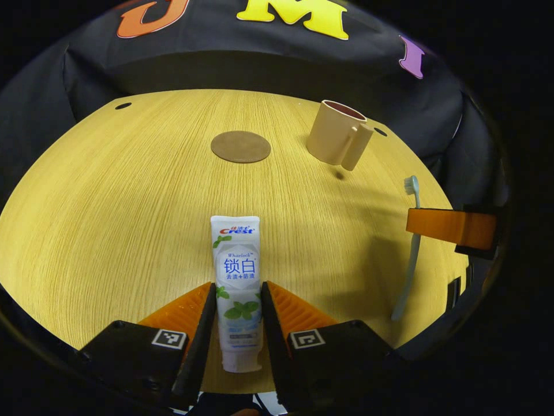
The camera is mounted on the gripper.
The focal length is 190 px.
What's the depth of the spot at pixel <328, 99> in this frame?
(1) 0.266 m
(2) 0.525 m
2
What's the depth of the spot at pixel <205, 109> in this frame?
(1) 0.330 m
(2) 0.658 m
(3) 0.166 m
1
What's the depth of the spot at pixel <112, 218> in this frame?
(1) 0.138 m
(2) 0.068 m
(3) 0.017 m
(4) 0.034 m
1
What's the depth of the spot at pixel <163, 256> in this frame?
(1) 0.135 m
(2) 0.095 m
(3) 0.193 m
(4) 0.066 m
1
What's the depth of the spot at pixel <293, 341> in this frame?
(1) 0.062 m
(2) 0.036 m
1
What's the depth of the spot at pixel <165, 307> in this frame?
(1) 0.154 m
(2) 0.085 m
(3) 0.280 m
2
